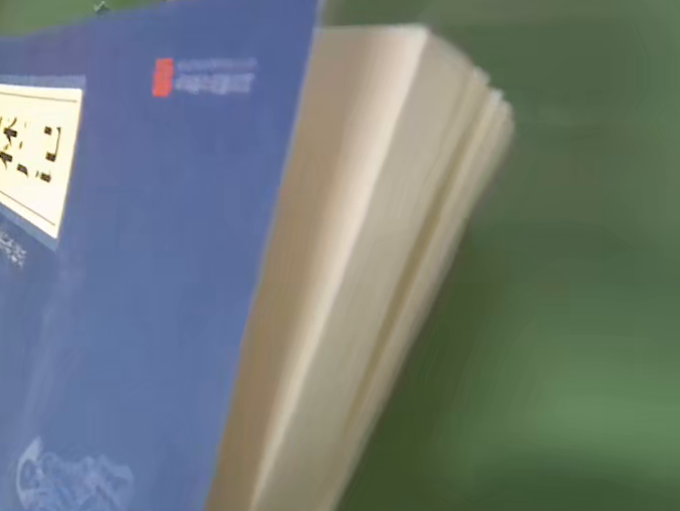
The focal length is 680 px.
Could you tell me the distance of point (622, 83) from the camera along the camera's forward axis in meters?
0.143

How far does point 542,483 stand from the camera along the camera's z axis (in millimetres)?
120

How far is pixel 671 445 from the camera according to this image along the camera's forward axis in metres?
0.112

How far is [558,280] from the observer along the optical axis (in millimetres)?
133

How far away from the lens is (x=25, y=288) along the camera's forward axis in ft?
0.542

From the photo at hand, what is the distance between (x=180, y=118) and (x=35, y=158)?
85 mm

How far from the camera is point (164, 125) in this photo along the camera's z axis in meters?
0.120

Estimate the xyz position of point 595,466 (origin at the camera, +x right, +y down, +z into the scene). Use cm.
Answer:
(3.8, 3.1, 11.7)

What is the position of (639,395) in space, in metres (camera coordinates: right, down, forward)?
(0.044, 0.021, 0.118)

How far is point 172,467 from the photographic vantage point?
0.349 ft

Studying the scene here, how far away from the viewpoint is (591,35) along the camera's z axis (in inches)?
5.99

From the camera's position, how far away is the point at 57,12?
0.877 feet

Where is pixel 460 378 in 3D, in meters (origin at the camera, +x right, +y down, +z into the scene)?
(0.021, 0.022, 0.136)
